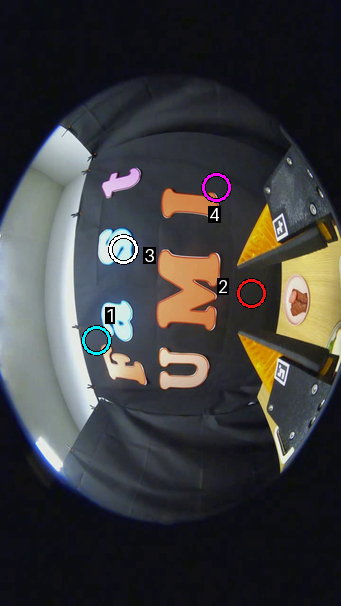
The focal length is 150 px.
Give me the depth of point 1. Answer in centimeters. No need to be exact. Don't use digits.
Eighty-eight centimetres.

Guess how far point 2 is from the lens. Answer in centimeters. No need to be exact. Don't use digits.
Sixty-nine centimetres.

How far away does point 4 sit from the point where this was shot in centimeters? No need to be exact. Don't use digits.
Sixty-one centimetres.

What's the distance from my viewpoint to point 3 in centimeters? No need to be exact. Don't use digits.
Seventy-three centimetres.

